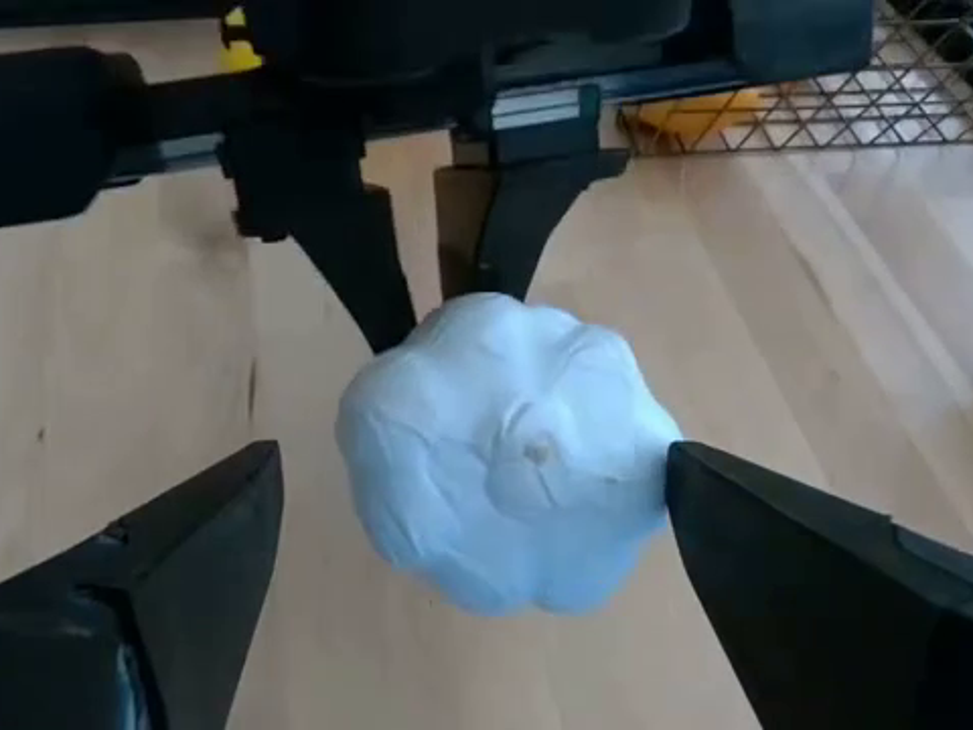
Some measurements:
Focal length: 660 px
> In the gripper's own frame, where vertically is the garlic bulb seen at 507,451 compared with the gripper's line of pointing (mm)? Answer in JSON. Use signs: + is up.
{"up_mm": 5}
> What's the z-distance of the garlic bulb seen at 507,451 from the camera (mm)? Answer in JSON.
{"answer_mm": 105}
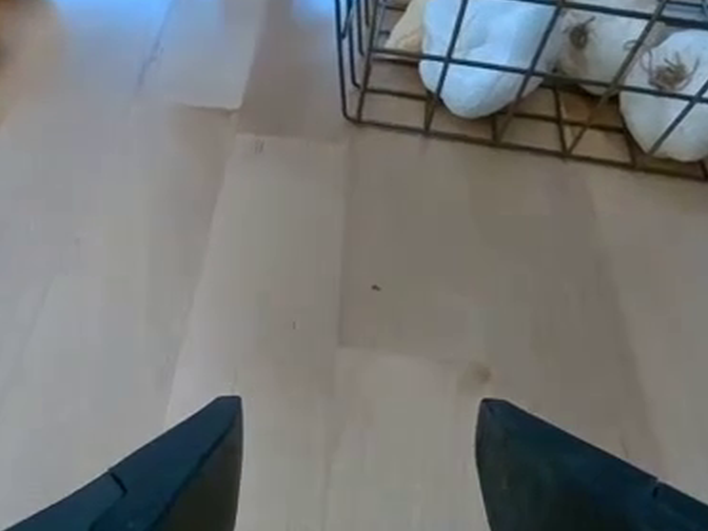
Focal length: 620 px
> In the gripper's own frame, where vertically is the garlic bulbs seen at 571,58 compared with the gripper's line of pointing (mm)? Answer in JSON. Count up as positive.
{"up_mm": 71}
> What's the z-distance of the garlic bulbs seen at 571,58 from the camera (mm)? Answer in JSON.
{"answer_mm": 259}
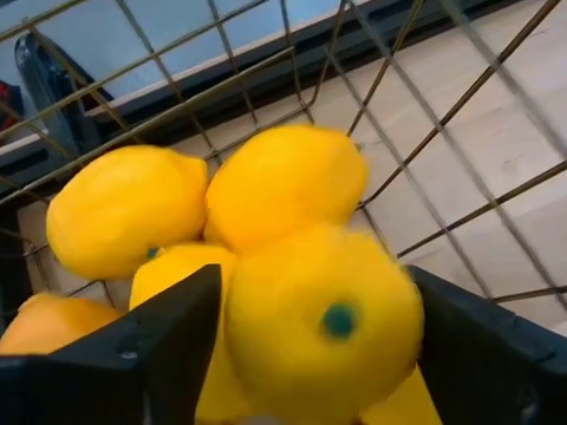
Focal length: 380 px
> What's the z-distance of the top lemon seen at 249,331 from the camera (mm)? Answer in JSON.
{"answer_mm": 82}
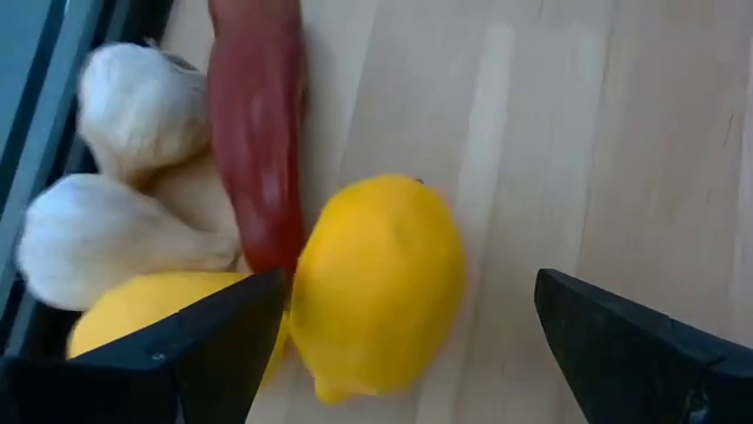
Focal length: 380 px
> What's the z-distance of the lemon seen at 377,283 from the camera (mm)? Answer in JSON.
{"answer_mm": 97}
